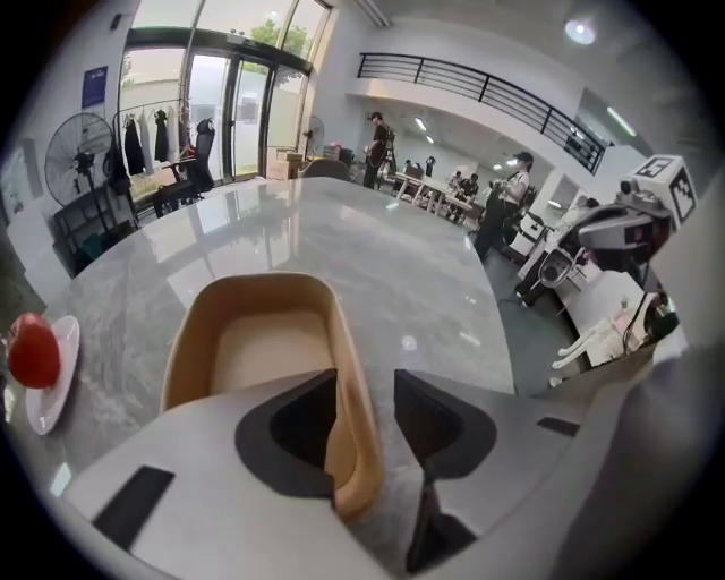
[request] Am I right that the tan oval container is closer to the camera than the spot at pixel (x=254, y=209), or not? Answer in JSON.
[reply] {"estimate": true}
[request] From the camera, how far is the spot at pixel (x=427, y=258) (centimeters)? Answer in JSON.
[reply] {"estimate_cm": 33.1}
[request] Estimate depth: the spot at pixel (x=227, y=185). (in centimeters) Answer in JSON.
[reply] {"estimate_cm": 241.7}
